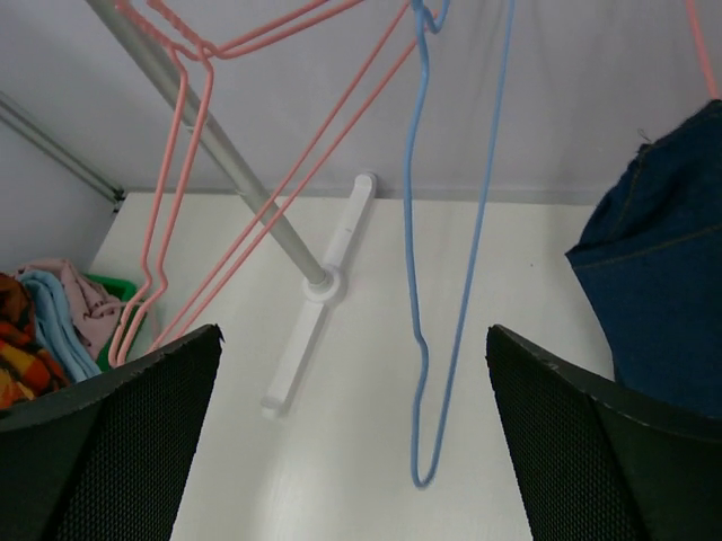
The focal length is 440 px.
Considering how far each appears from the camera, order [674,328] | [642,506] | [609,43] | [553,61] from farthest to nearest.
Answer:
[553,61] > [609,43] > [674,328] > [642,506]

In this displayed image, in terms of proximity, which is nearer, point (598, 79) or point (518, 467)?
point (518, 467)

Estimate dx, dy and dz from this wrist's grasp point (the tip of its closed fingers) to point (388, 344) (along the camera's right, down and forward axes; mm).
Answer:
(39, 69, 413)

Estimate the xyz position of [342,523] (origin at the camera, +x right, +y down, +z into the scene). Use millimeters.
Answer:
(-20, 276, 485)

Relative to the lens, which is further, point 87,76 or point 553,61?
point 87,76

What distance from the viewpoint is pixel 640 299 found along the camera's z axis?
13.64 inches

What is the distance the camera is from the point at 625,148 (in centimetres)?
50.9

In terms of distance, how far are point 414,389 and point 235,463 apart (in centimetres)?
24.5

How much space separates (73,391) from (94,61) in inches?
25.45

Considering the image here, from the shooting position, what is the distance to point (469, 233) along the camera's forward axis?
0.599 metres

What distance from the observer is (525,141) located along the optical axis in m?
0.537

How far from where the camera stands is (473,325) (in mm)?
540

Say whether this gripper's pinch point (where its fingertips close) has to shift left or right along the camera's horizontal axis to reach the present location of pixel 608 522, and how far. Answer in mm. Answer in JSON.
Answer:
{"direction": "right", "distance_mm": 48}

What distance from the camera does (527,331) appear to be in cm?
51.7

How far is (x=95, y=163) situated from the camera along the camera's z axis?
825 mm

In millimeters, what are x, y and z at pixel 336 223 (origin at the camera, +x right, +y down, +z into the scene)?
(-37, -77, 673)

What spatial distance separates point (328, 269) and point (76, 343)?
355mm

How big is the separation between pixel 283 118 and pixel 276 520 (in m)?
0.504

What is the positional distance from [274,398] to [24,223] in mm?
576

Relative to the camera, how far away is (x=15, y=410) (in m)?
0.078

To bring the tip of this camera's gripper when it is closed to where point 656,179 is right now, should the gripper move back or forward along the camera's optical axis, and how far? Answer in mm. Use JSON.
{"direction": "forward", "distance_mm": 152}

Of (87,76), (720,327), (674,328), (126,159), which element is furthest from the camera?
(126,159)

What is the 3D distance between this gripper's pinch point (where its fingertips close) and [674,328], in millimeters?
277

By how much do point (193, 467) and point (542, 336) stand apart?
1.525 feet

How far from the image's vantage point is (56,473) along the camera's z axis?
7.0 cm

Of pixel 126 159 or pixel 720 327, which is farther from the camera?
pixel 126 159

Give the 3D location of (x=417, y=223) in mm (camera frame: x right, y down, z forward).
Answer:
(81, -72, 630)
